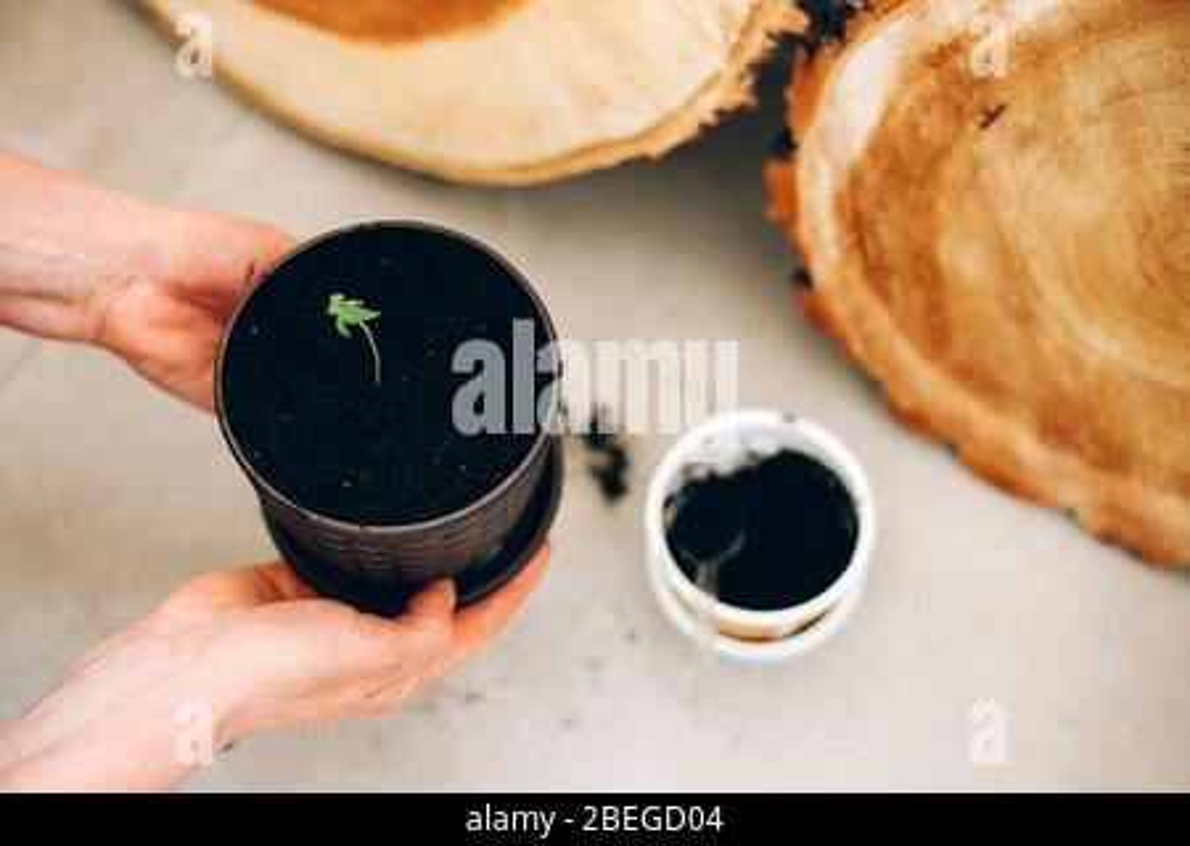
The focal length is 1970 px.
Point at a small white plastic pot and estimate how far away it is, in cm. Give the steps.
Position in the image: (749, 619)
Endpoints: (749, 411), (762, 659)
Size in the image = sqrt((762 - 749)^2 + (659 - 411)^2) = 248 px
Actual size: about 13.4 cm
Distance from the camera = focal length * actual size / size in the image = 1970 * 13.4 / 248 = 106.4 cm
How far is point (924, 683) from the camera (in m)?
1.120
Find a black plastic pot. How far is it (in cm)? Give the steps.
Position in the image: (424, 540)
Endpoints: (363, 226), (427, 582)
Size in the image = sqrt((427 - 363)^2 + (582 - 226)^2) = 362 px
Actual size: about 16.7 cm
Distance from the camera = focal length * actual size / size in the image = 1970 * 16.7 / 362 = 90.9 cm
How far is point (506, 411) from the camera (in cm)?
87.0
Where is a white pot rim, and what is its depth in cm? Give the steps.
Position in the image: (815, 450)
Endpoints: (646, 493), (873, 535)
Size in the image = sqrt((873 - 646)^2 + (535 - 493)^2) = 231 px
Actual size: about 12.4 cm
Distance from the camera = focal length * actual size / size in the image = 1970 * 12.4 / 231 = 105.7 cm
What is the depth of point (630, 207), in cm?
122.5
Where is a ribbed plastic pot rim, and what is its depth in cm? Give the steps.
Position in the image: (400, 527)
Endpoints: (215, 403), (559, 360)
Size in the image = sqrt((559 - 215)^2 + (403 - 360)^2) = 347 px
Actual size: about 15.2 cm
Distance from the camera = focal length * actual size / size in the image = 1970 * 15.2 / 347 = 86.3 cm
